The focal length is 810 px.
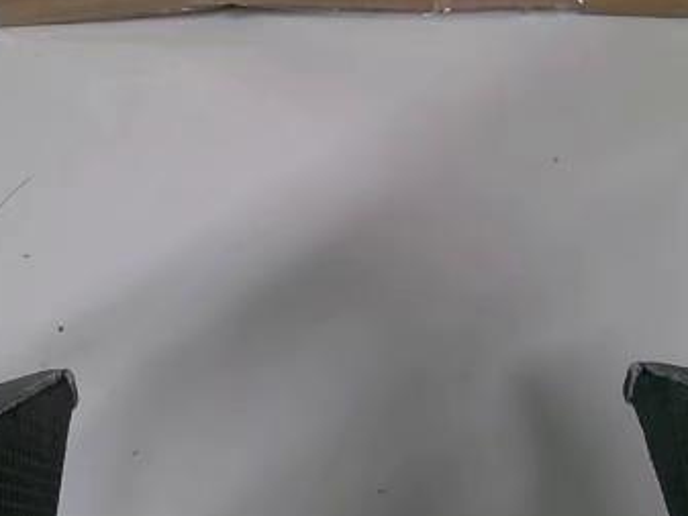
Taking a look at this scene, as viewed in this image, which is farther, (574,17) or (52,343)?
(574,17)

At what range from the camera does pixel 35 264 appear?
6.49 inches

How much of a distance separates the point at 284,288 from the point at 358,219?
25 millimetres

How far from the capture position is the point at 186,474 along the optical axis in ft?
0.47

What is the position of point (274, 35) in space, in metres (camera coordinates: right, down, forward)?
(-0.018, -0.056, 0.210)

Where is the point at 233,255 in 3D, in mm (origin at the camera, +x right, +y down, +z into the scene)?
(-24, 0, 172)

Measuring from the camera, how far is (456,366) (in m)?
0.16

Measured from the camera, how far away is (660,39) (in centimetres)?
22.7

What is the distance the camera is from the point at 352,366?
16.0 cm

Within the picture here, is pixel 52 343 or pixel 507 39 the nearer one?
pixel 52 343

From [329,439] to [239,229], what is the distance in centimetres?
5.2

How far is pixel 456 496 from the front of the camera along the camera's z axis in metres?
0.14

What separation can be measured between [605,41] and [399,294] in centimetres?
9.9

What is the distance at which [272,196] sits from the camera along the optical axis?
18.2 cm

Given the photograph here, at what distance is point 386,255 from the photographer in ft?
0.58

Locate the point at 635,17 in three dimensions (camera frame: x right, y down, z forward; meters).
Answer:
(0.076, -0.063, 0.231)

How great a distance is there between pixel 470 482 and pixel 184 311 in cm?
6.5

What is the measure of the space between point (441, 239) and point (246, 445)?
0.07 meters

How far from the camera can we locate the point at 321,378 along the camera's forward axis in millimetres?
158

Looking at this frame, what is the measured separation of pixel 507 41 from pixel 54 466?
0.17m
